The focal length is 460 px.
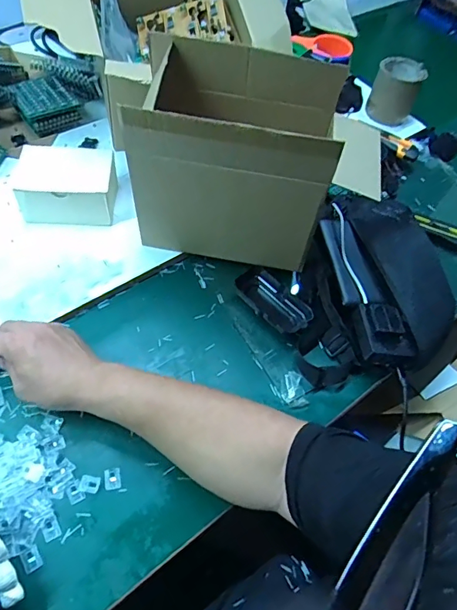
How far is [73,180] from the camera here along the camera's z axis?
2.008 feet

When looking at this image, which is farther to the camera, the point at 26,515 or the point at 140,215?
the point at 140,215

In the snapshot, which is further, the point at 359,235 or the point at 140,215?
the point at 359,235

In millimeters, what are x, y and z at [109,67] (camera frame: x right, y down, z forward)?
(-150, -300, 574)

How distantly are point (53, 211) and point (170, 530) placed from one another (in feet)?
1.385

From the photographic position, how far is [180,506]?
1.565ft

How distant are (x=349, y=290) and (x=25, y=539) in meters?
0.469

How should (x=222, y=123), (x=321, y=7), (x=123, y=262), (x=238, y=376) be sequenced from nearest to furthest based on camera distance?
(x=222, y=123)
(x=238, y=376)
(x=123, y=262)
(x=321, y=7)

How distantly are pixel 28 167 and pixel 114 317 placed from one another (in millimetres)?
240

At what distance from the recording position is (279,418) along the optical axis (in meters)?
0.464

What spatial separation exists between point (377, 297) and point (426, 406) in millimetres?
211

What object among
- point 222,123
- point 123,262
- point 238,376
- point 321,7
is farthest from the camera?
point 321,7

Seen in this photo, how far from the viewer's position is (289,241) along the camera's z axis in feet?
1.901

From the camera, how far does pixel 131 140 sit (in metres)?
0.473

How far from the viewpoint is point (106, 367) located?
477mm

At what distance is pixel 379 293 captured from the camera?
60.1 centimetres

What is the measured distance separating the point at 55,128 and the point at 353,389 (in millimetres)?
613

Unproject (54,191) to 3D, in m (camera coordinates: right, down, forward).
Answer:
(-0.225, -0.147, 0.591)

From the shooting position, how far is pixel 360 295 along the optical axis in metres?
0.605

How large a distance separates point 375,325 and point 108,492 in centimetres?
36.2

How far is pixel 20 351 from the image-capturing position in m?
0.456

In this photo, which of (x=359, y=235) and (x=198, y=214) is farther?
(x=359, y=235)

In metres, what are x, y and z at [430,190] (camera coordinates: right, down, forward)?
(0.350, -0.198, 0.789)
